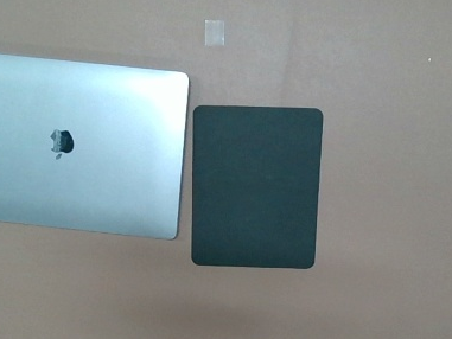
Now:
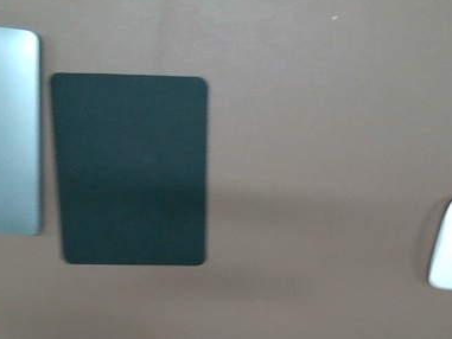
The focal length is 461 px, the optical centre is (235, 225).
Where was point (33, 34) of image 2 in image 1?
[186, 75]
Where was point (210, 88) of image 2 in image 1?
[324, 117]
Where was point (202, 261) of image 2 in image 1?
[311, 264]
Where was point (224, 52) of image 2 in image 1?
[337, 88]
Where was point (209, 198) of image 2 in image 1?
[319, 209]
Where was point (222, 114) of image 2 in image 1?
[333, 138]
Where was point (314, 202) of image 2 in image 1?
[410, 214]
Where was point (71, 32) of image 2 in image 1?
[214, 73]
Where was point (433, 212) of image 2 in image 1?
out of view
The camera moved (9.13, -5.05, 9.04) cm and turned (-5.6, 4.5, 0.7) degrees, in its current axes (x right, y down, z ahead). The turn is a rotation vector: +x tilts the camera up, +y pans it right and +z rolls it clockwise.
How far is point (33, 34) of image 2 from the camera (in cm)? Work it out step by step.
In image 1: (186, 75)
Lens distortion: small
With the camera's turn undone = (186, 75) rotated by (5.6, -4.5, -0.7) degrees = (144, 22)
Shift in x = 144 - 33 = 111 px
Pixels from centre = 144 - 235 = -91 px
Depth = (focal length · move right - pixels from centre · move ahead) / shift = (461 · 9.13 - (-91) · 9.04) / 111 = (4208.93 - (-822.64)) / 111 = 5031.57 / 111 = 45.3 cm
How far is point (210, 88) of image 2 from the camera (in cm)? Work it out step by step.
In image 1: (324, 117)
Lens distortion: small
With the camera's turn undone = (324, 117) rotated by (5.6, -4.5, -0.7) degrees = (287, 69)
Shift in x = 287 - 210 = 77 px
Pixels from centre = 287 - 235 = 52 px
Depth = (focal length · move right - pixels from centre · move ahead) / shift = (461 · 9.13 - 52 · 9.04) / 77 = (4208.93 - 470.08) / 77 = 3738.85 / 77 = 48.6 cm
